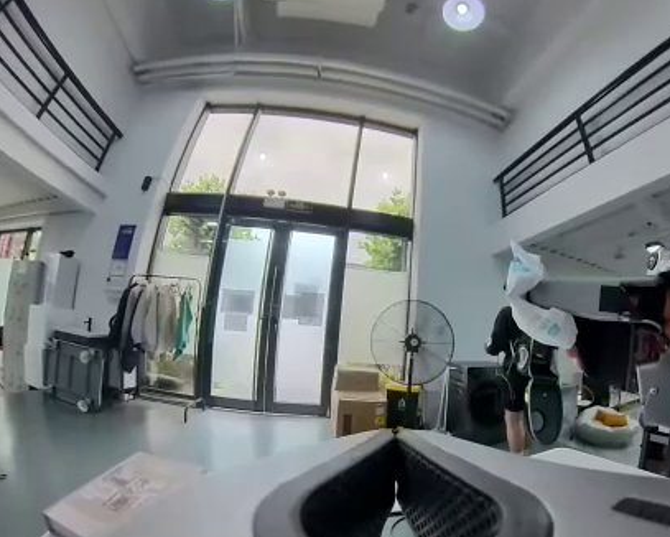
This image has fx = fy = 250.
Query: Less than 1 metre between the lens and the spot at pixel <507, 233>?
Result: no
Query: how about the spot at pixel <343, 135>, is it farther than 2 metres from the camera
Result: yes
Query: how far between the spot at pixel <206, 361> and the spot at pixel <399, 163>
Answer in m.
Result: Approximately 3.983 metres.
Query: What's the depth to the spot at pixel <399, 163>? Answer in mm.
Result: The spot at pixel <399, 163> sits about 3849 millimetres away.
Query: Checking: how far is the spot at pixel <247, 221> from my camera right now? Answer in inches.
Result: The depth is 137.5 inches.
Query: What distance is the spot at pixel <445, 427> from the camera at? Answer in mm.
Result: 2194 millimetres.
